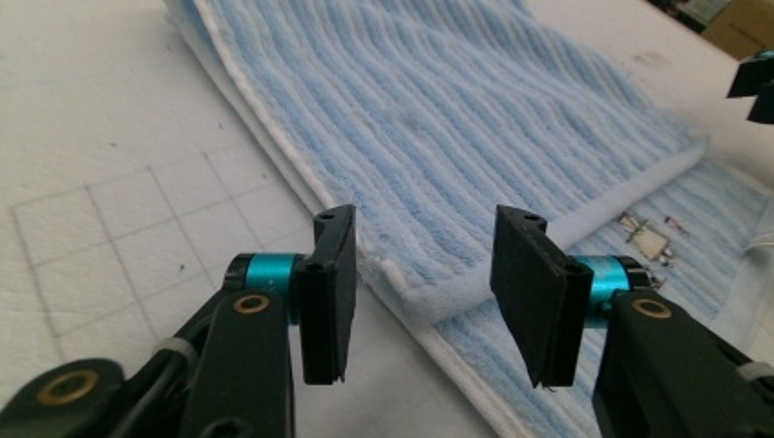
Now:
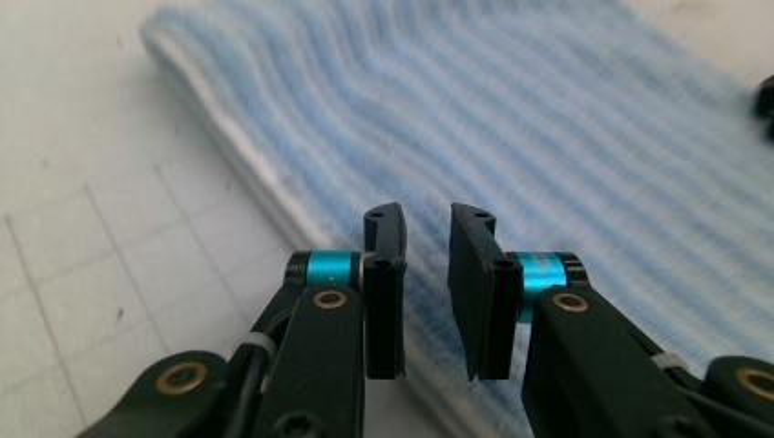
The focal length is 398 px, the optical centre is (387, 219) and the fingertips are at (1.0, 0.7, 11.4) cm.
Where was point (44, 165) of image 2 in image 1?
[113, 146]
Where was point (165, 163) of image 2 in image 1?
[212, 152]
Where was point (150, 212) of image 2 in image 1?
[200, 190]
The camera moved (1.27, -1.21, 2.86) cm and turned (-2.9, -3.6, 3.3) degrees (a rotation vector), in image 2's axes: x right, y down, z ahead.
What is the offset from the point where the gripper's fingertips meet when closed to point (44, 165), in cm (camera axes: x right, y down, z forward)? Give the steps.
Match in image 1: (113, 146)
Lens distortion: small
Corrected for the turn = (113, 146) rotated by (2.9, 3.6, -3.3) degrees = (142, 143)
Parallax in x = 142 - 44 = 98 px
Pixels from centre = 142 - 387 = -245 px
Depth = (focal length * move right - pixels from centre * move ahead) / parallax = (398 * 1.27 - (-245) * 2.86) / 98 = (505.46 - (-700.7)) / 98 = 1206.16 / 98 = 12.3 cm
Right of the camera = (x - centre x) * depth / focal length = (44 - 387) * 12.3 / 398 = -10.6 cm
Down from the camera = (y - centre y) * depth / focal length = (165 - 219) * 12.3 / 398 = -1.7 cm
From the fingertips = (right, down, depth) - fingertips = (-10.6, -1.7, 12.3) - (1.0, 0.7, 11.4) = (-11.6, -2.4, 0.9) cm
Would closing now pinch that exact spot? no
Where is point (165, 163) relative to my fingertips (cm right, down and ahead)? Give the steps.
Match in image 1: (212, 152)
Lens distortion: small
Corrected for the turn = (212, 152) rotated by (2.9, 3.6, -3.3) degrees = (236, 142)
Parallax in x = 236 - 165 = 71 px
Pixels from centre = 236 - 387 = -151 px
Depth = (focal length * move right - pixels from centre * move ahead) / parallax = (398 * 1.27 - (-151) * 2.86) / 71 = (505.46 - (-431.86)) / 71 = 937.32 / 71 = 13.2 cm
Right of the camera = (x - centre x) * depth / focal length = (165 - 387) * 13.2 / 398 = -7.4 cm
Down from the camera = (y - centre y) * depth / focal length = (163 - 219) * 13.2 / 398 = -1.9 cm
From the fingertips = (right, down, depth) - fingertips = (-7.4, -1.9, 13.2) - (1.0, 0.7, 11.4) = (-8.4, -2.6, 1.8) cm
Would closing now pinch that exact spot? no
